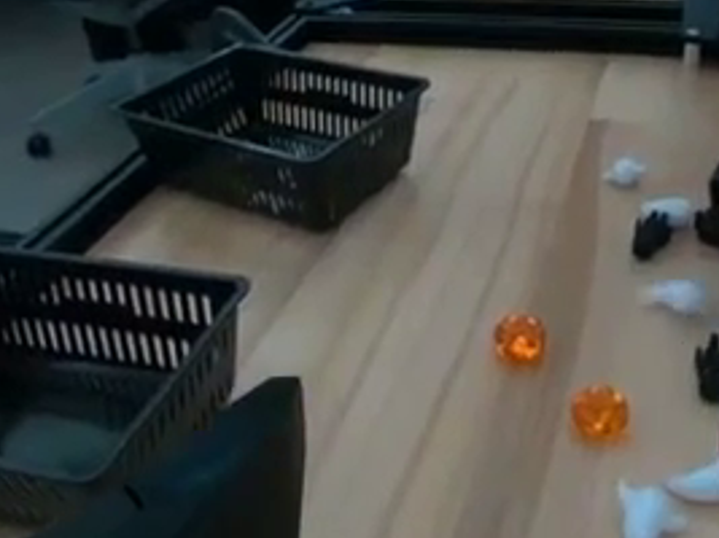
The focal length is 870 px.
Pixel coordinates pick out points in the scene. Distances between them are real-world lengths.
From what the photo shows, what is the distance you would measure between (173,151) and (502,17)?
1.022 feet

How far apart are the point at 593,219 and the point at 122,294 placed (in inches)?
9.56

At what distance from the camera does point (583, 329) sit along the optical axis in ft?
1.279

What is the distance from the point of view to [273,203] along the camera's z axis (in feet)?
1.622

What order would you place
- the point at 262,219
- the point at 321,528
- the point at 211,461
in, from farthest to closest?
the point at 262,219 → the point at 321,528 → the point at 211,461

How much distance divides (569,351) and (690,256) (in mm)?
97

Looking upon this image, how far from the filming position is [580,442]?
334mm

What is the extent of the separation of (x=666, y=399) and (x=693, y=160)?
21.2 centimetres

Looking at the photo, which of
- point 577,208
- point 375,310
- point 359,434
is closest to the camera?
point 359,434

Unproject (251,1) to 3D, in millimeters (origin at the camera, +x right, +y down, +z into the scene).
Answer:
(-331, -847, 2830)

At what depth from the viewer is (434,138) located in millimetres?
567

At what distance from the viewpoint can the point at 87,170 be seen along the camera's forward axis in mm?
2501

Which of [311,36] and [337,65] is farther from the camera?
[311,36]

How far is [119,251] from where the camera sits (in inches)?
19.57

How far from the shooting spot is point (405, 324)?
1.343 feet

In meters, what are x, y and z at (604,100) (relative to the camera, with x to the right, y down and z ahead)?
(0.169, -0.116, 0.586)

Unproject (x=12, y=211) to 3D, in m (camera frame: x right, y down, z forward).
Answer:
(-0.876, -0.147, 2.357)

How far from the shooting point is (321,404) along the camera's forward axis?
0.373m

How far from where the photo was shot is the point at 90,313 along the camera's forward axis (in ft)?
1.310

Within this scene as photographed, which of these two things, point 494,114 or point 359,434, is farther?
point 494,114

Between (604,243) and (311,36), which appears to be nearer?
(604,243)

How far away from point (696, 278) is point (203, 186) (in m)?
0.284

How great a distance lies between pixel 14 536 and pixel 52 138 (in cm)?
253.1
